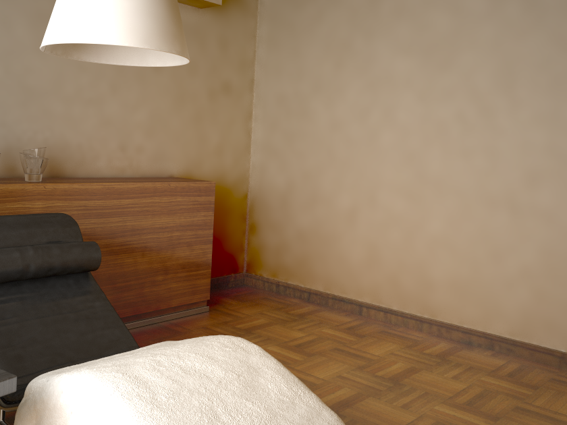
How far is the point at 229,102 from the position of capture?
4.69 m

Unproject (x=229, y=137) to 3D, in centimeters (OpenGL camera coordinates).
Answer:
(-44, 60, -473)

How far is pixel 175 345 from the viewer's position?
6.63 ft

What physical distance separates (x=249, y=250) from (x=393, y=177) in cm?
149

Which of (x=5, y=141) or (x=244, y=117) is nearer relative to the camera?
(x=5, y=141)

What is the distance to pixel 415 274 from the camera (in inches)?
158

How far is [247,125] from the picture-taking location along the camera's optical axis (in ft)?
16.0

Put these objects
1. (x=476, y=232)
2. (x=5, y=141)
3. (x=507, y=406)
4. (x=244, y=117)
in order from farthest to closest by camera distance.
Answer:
(x=244, y=117), (x=476, y=232), (x=5, y=141), (x=507, y=406)

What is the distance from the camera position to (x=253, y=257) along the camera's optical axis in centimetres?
498

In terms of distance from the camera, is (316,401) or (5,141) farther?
(5,141)

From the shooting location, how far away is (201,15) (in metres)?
4.37

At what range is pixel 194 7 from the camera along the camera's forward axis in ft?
14.1

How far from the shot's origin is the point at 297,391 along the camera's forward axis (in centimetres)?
183

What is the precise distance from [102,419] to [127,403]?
69 mm

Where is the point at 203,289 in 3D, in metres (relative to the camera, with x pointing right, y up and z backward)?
(-0.54, -0.52, -4.11)

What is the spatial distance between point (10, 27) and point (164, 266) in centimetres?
170

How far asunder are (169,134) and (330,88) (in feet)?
4.06

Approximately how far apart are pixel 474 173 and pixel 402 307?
1.03 metres

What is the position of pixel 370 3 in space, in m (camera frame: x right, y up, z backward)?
(0.62, 1.48, -4.12)

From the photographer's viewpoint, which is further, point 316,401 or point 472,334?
point 472,334

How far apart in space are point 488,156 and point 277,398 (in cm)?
242

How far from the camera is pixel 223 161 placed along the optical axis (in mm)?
4712

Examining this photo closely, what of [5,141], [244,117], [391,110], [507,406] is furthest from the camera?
[244,117]
